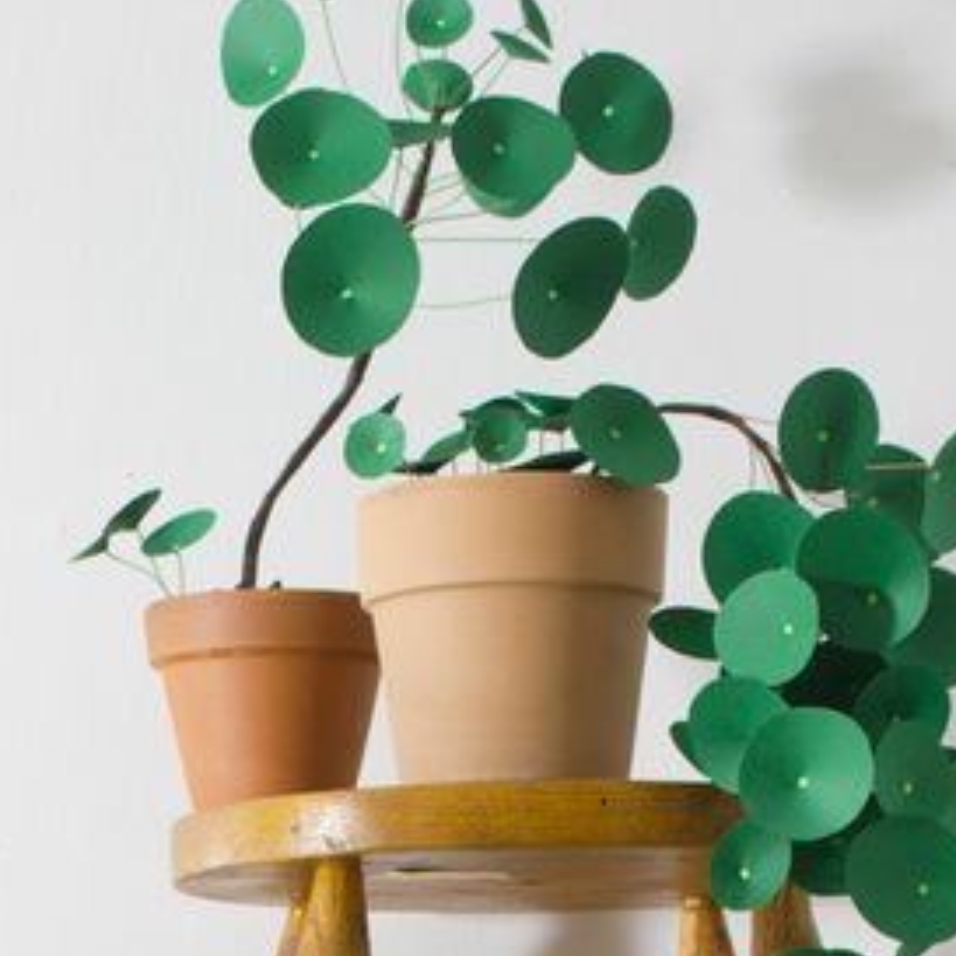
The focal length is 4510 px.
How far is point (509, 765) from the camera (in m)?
1.722
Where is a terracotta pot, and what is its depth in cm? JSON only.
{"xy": [509, 621], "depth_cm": 171.6}
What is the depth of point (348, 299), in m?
1.748
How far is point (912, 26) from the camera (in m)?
1.964
